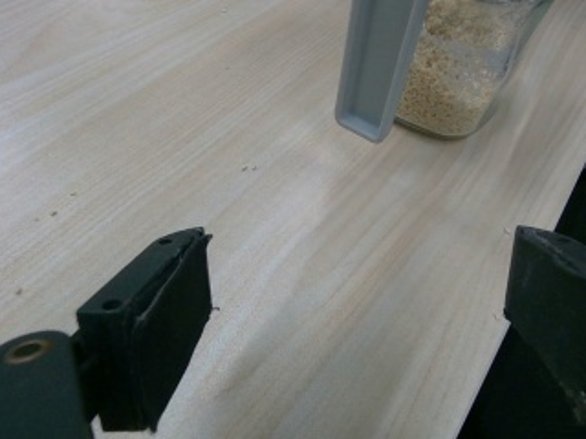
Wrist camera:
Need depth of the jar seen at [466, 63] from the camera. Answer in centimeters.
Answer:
14.5 cm.
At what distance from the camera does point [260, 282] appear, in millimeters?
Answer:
141 mm.
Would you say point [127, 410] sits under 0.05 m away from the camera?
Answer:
No.
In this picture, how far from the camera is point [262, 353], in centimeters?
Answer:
12.8 cm.
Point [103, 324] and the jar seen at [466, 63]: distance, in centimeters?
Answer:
14.6 cm.
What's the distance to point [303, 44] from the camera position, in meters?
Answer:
0.219 m.
